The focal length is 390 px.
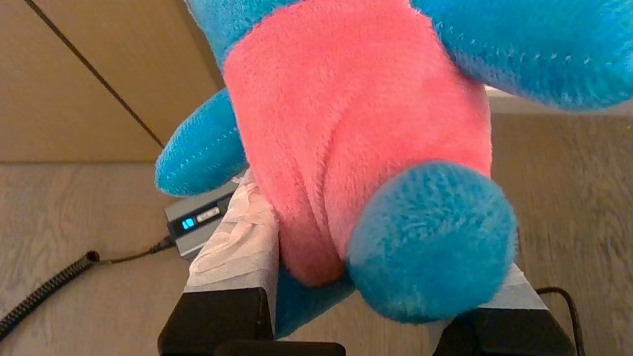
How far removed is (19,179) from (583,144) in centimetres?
114.4

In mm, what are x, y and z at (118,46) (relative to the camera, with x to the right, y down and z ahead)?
(-242, -160, 465)

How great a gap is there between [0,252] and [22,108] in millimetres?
329

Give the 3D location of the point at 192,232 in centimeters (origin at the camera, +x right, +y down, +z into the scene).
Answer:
(-21.6, 9.5, 66.7)

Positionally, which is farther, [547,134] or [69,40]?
[547,134]

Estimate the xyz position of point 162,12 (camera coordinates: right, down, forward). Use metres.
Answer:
(-0.167, -0.179, 0.415)

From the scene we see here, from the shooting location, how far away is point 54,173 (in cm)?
79.1

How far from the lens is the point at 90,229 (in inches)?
29.09

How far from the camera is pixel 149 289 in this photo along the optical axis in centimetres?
68.9

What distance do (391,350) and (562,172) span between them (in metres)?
0.462

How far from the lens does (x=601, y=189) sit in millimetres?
715

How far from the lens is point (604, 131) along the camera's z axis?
0.759 m

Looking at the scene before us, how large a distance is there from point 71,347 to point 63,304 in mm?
79

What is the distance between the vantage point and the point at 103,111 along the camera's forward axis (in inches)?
23.63

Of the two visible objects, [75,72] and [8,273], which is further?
[8,273]

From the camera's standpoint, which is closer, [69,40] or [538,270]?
[69,40]

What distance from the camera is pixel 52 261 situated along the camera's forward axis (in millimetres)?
721

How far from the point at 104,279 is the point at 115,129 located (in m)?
0.278

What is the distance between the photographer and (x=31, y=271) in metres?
0.718

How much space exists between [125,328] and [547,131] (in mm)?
871

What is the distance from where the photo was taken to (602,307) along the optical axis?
639 mm
